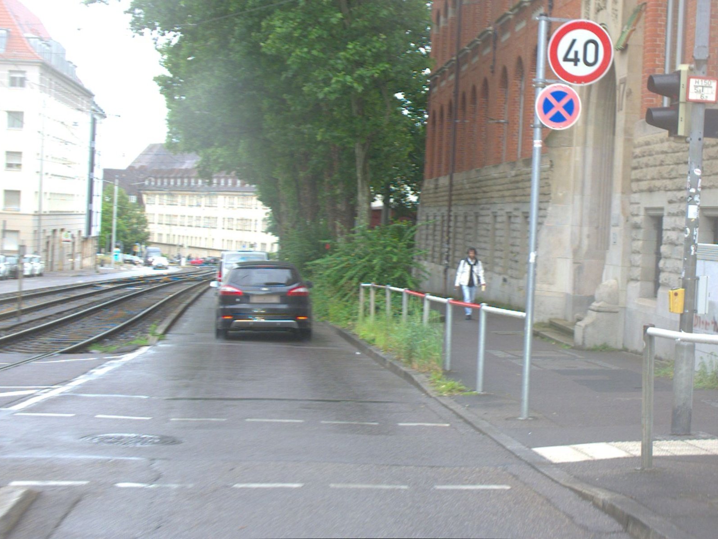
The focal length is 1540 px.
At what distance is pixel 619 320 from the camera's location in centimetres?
2401

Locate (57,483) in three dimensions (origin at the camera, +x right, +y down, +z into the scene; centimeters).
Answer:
(-194, 137, 991)

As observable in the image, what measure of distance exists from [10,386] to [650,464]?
27.1 ft

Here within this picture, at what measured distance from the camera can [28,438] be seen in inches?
472

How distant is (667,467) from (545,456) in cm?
132

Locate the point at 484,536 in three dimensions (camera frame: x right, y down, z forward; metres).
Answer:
(0.68, 1.43, 8.31)

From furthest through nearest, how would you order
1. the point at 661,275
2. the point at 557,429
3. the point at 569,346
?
the point at 569,346
the point at 661,275
the point at 557,429

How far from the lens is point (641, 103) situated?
79.0 feet

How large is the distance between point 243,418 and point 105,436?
6.45 ft

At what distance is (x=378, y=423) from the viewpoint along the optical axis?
14.2m

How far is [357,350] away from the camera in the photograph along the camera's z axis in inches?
1026

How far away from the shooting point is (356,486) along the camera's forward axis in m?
10.1

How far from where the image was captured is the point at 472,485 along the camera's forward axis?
409 inches

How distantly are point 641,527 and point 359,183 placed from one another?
42313mm

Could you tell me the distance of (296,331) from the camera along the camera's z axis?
2856 centimetres

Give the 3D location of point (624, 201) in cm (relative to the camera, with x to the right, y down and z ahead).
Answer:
(479, -122, 2766)

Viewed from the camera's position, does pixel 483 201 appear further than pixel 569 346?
Yes

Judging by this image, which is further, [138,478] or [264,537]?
[138,478]

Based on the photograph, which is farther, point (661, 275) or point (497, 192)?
point (497, 192)

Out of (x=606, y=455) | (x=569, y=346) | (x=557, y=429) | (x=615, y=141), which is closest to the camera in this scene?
(x=606, y=455)

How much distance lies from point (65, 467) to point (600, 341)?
1459cm

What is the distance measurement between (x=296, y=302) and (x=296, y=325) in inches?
16.9

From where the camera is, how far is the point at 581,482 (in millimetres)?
10253
